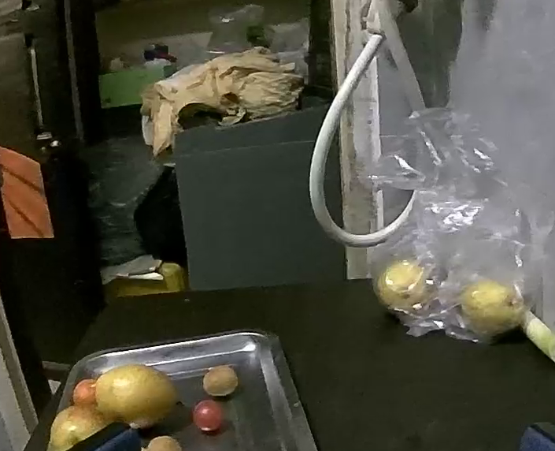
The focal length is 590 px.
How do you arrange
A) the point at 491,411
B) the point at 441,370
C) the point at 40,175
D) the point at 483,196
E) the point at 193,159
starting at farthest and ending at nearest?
the point at 40,175 → the point at 193,159 → the point at 483,196 → the point at 441,370 → the point at 491,411

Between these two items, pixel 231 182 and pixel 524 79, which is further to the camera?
pixel 231 182

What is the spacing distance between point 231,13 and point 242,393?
6.126ft

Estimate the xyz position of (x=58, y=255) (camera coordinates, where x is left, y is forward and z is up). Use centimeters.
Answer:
(70.5, 179.3, -8.4)

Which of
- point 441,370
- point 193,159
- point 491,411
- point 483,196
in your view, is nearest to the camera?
point 491,411

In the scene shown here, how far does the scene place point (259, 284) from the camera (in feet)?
4.631

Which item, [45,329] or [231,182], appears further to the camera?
[45,329]

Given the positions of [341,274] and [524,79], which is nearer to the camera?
[524,79]

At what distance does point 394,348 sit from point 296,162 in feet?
2.726

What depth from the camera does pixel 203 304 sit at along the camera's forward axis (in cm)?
68.6

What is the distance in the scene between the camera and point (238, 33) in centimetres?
212.3

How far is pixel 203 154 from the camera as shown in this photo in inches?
52.46

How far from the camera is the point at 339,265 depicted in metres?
1.398

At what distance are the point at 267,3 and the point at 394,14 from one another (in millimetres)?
1487

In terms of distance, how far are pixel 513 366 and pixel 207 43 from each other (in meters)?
1.904

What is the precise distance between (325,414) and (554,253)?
257mm

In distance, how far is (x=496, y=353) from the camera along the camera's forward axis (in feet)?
1.692

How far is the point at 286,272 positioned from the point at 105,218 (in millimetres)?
775

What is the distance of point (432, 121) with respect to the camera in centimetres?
63.0

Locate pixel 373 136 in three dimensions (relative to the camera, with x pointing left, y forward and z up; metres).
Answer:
(-0.153, 0.930, 0.144)

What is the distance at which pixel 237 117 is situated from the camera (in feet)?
5.295

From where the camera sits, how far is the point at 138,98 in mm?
2052

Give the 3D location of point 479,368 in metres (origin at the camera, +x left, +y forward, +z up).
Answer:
(-0.182, 0.496, -0.128)
